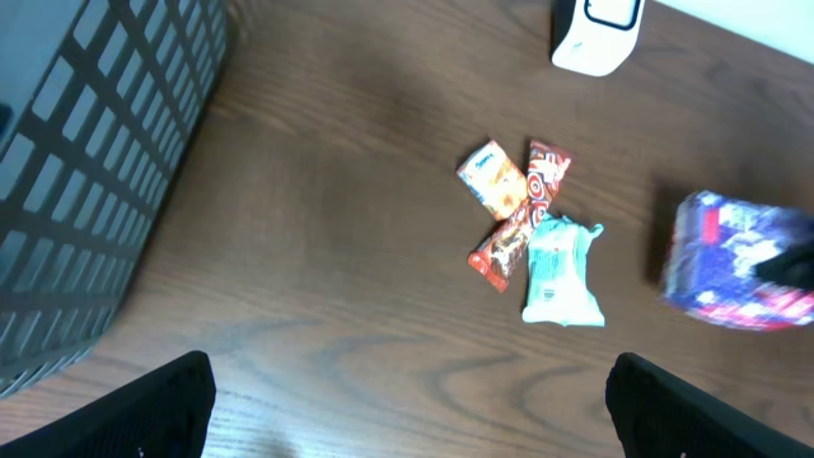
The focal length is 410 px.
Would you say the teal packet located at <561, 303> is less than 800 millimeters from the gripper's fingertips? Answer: Yes
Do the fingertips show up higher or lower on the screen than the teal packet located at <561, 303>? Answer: Lower
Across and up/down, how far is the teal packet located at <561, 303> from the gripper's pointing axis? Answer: 159 millimeters right, 187 millimeters down
